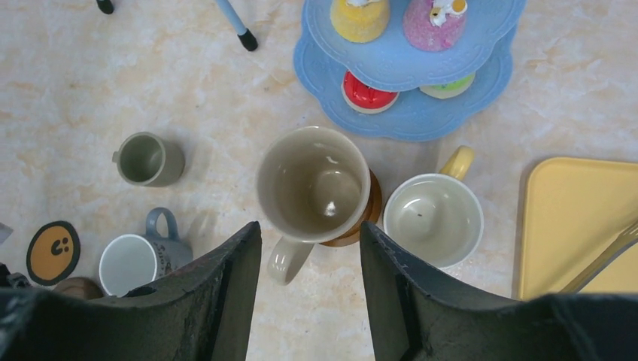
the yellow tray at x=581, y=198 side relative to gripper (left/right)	right
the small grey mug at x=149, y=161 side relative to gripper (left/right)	left
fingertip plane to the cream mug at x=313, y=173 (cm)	16.1
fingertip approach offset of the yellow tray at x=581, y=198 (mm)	131
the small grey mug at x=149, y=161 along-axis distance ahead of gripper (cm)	22.2
